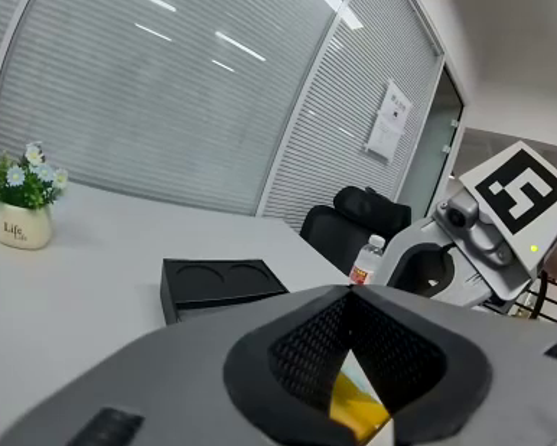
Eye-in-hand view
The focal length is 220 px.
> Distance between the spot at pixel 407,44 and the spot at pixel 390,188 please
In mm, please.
about 1096 mm
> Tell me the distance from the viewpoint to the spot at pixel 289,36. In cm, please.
about 73.3 cm
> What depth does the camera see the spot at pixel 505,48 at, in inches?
about 46.3 in
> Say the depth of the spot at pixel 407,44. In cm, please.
about 97.1 cm
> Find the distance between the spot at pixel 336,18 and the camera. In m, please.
about 0.728 m
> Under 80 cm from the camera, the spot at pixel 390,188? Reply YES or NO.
NO
